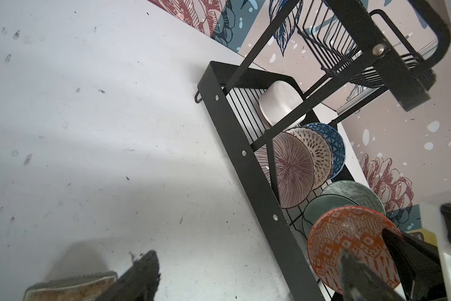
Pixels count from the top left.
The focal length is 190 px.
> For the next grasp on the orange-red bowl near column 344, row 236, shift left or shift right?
Right.
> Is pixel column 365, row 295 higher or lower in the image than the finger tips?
Lower.
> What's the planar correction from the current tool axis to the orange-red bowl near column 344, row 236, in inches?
5.6 in right / 5.3 in down.
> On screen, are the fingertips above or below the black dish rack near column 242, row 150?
Below.
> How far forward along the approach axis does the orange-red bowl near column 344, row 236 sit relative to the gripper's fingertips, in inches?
Approx. 4.9 in.
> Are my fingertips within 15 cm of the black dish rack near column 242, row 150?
No.
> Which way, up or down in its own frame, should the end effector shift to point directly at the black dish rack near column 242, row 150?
Down.
